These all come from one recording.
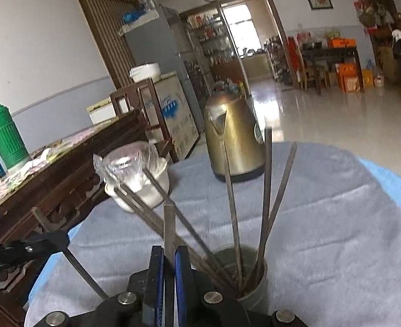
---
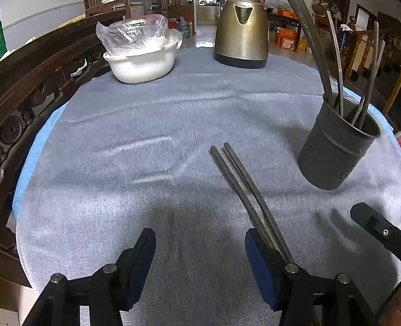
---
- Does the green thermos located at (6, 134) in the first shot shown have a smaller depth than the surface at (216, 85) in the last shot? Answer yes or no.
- No.
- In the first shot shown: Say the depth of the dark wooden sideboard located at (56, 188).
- 618 mm.
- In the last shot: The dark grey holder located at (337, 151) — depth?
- 160 mm.
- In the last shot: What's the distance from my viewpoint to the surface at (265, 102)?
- 335 mm.
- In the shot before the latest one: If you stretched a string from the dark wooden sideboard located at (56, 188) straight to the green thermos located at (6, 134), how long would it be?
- 427 mm.
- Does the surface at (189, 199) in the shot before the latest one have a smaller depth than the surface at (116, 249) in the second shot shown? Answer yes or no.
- No.
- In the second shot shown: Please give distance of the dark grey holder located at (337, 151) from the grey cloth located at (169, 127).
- 230 mm.
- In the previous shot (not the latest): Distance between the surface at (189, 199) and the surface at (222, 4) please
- 4471 mm.
